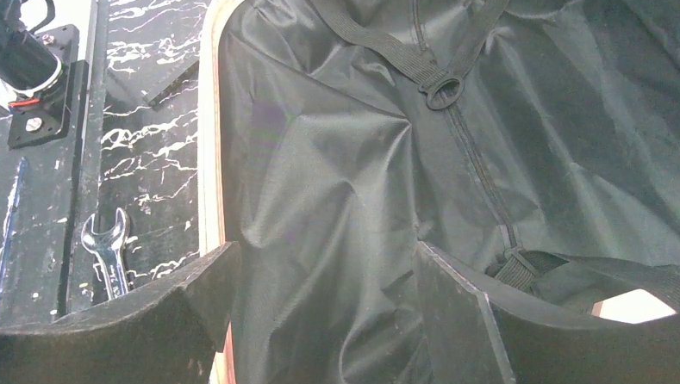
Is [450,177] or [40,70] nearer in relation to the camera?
[450,177]

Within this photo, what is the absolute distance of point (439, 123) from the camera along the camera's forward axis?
1.166ft

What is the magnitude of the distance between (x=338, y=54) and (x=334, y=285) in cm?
23.9

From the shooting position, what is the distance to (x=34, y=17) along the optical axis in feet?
1.78

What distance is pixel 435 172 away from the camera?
0.33 meters

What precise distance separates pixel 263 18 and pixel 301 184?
175mm

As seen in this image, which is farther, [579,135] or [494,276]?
[579,135]

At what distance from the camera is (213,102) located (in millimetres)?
269

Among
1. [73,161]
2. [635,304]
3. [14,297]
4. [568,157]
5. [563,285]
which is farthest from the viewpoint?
[73,161]

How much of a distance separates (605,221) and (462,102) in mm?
157

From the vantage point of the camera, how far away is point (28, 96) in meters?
0.45

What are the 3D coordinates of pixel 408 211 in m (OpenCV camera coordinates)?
(0.053, 0.015, 0.291)

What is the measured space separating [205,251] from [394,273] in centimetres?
14.1

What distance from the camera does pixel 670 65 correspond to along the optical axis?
0.32 m

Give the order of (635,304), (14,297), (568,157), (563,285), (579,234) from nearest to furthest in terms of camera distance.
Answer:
(635,304) → (563,285) → (579,234) → (568,157) → (14,297)

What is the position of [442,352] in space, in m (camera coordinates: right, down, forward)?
(0.030, 0.047, 0.109)

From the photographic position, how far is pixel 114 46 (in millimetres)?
489

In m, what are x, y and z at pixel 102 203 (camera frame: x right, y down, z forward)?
(-0.246, 0.012, 0.377)

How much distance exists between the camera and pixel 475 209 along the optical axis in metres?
0.31

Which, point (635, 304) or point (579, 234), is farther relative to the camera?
point (579, 234)

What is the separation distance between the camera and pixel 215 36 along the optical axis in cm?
30.5

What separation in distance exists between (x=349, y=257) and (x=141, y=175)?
25.0 cm

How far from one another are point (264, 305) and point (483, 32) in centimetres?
33.0
